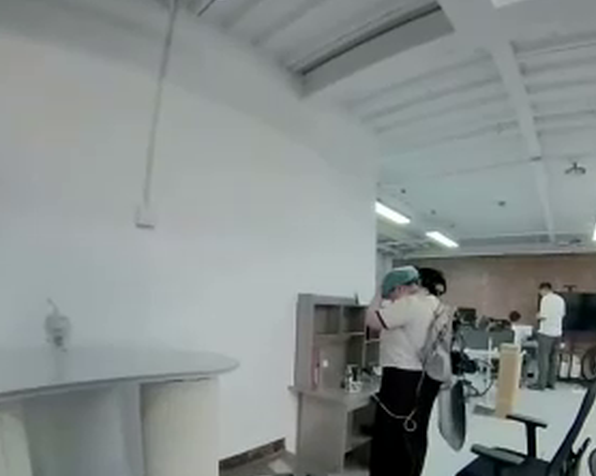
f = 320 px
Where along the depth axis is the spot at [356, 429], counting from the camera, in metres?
1.994 metres
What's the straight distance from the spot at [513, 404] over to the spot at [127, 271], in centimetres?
371.6 centimetres
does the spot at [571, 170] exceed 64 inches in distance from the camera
yes
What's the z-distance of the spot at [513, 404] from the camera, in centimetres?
276.1 centimetres
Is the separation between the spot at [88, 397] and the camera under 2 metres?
yes
